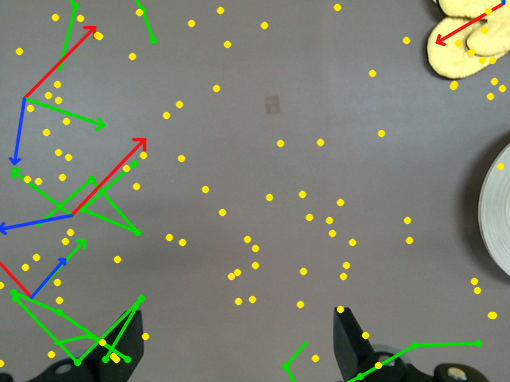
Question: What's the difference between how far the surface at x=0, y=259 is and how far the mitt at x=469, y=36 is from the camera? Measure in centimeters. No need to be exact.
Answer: ~10 cm

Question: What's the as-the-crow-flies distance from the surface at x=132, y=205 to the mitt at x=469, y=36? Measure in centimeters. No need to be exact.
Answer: ~63 cm

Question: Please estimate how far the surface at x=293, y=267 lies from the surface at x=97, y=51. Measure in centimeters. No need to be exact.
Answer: ~51 cm

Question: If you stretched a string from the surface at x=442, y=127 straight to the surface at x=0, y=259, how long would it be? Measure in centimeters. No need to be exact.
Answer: ~84 cm

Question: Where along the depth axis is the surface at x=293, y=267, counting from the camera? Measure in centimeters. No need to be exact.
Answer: ~59 cm

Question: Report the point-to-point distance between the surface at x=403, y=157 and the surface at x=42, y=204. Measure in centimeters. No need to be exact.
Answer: ~65 cm

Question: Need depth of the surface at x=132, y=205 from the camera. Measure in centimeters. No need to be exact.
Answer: ~59 cm

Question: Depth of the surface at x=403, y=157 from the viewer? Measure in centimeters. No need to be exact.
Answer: ~55 cm

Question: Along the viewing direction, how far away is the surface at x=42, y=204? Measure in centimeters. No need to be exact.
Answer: ~59 cm

